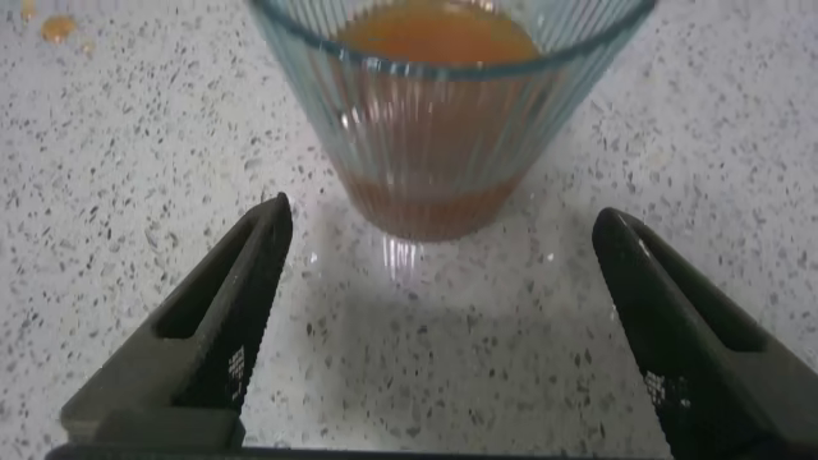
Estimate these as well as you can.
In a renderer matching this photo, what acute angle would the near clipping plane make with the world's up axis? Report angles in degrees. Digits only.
71
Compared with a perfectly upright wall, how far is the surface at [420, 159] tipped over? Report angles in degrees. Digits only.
4
